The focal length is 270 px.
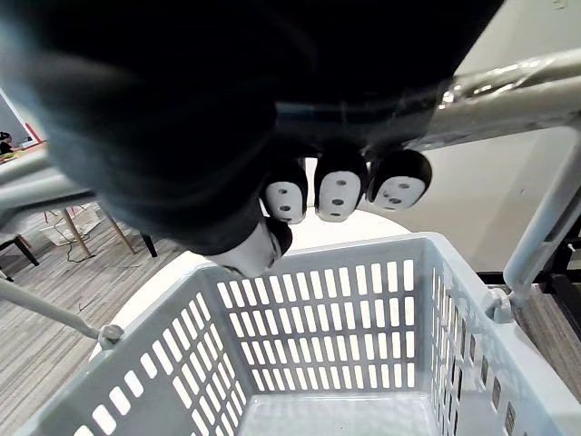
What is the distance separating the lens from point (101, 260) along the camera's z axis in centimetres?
203.2

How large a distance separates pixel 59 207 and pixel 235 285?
20.8 cm

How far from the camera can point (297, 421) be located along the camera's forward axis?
0.330 metres

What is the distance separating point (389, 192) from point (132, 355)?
0.685ft

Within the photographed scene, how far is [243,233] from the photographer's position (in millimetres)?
79

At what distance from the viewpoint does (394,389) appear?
298 mm

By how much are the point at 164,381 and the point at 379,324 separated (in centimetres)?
20.0

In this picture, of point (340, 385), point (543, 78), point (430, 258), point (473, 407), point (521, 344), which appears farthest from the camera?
point (340, 385)

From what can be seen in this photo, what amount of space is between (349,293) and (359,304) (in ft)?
0.051

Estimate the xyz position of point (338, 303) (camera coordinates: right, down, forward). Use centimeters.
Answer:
(5.4, 7.4, 27.1)

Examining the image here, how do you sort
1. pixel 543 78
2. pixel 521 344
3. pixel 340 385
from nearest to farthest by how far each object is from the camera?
pixel 543 78
pixel 521 344
pixel 340 385

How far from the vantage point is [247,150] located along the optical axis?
61mm

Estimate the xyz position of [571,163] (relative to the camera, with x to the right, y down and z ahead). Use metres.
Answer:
(0.086, -0.020, 0.080)

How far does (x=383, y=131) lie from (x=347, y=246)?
18.1 cm

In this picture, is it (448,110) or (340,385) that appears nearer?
(448,110)

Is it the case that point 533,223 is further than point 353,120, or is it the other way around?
point 533,223

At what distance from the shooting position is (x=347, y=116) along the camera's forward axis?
0.236 feet

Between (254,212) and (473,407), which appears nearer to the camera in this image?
(254,212)

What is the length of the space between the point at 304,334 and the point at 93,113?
287 mm

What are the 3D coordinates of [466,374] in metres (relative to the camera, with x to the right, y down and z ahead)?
(0.104, 0.083, 0.156)

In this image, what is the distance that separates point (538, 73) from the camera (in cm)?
6.4

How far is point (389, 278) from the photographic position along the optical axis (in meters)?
0.248

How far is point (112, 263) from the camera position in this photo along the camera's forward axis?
6.411ft
